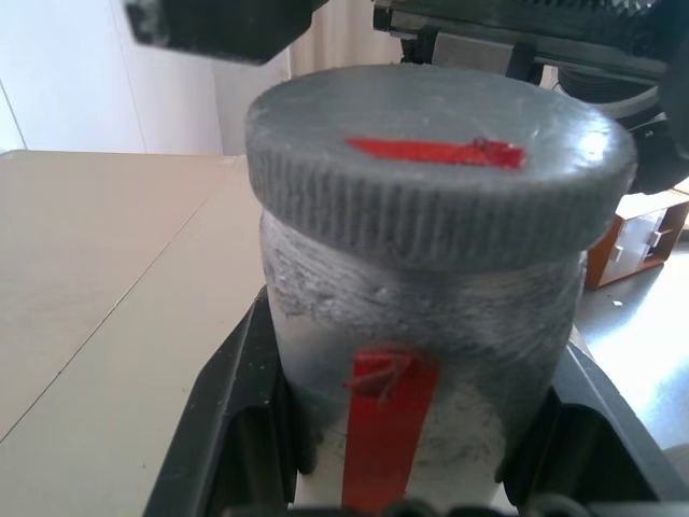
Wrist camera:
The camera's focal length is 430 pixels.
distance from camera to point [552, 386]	6 cm
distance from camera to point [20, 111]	76 cm
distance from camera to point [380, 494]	6 cm
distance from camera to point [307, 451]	7 cm
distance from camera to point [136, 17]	8 cm
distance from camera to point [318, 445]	6 cm
